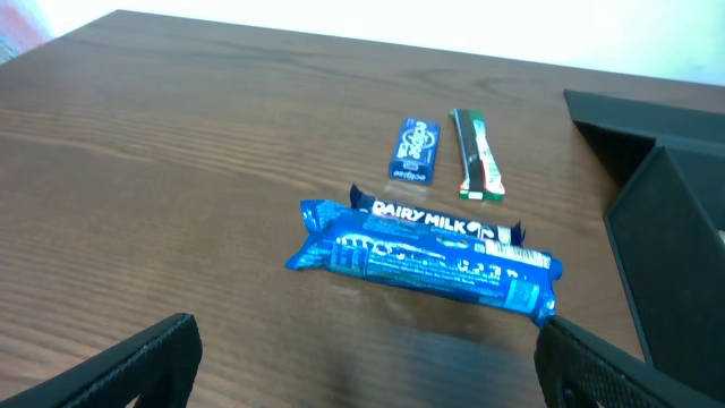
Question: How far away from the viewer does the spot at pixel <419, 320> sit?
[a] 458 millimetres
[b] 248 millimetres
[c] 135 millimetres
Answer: b

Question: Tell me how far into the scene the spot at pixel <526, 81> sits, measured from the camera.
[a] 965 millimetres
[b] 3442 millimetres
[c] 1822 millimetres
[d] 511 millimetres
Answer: d

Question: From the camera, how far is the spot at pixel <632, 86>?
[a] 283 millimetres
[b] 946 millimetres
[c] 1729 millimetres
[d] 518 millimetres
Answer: d

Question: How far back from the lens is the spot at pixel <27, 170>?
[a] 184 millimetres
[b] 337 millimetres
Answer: b

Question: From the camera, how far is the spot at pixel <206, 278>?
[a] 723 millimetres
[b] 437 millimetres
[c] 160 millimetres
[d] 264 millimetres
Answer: d

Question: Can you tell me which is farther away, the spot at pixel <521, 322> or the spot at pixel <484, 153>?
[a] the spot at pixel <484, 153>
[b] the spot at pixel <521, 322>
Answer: a

